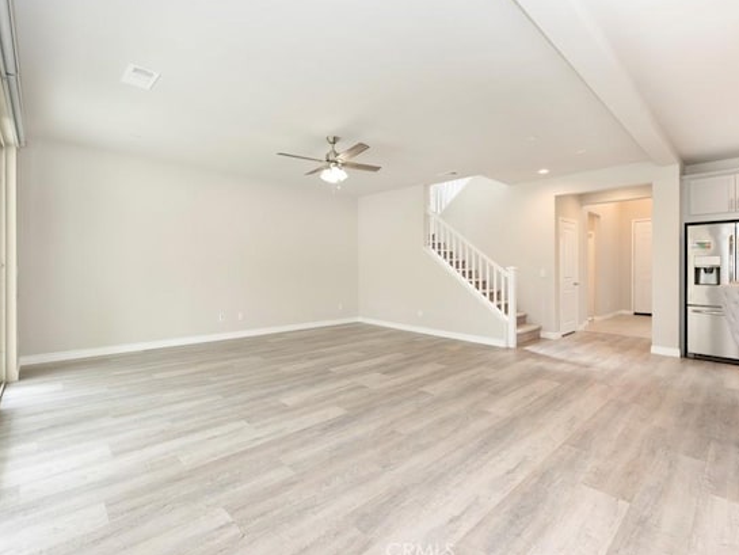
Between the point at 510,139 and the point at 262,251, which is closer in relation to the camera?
the point at 510,139

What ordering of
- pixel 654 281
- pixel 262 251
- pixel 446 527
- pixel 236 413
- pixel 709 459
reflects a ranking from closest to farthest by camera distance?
pixel 446 527
pixel 709 459
pixel 236 413
pixel 654 281
pixel 262 251

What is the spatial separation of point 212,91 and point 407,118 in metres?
1.85

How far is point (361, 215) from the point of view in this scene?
820 cm

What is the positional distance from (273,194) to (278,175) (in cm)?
57

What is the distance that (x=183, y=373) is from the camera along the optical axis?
4.33 m

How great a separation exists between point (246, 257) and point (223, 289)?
2.21ft

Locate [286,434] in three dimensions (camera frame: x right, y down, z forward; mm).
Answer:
(-607, 1159, 2793)

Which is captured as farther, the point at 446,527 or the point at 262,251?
the point at 262,251

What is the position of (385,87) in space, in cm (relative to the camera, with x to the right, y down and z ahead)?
(14, -162, 318)

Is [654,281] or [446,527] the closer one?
[446,527]

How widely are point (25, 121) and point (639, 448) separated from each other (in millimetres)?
6365

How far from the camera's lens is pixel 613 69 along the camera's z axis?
2647 millimetres

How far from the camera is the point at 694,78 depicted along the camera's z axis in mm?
2936

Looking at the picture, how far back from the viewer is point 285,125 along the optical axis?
4.06 m

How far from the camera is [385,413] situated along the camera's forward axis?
3164mm

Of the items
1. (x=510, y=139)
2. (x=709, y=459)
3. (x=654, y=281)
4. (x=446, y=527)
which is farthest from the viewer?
(x=654, y=281)

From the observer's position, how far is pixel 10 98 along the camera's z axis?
10.3ft

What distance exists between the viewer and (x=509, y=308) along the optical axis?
568cm

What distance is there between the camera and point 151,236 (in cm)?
557

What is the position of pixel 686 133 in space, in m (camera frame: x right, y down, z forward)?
(3.61, -1.64, 4.15)

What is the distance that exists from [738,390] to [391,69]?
4.53 meters

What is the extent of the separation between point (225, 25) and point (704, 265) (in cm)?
603
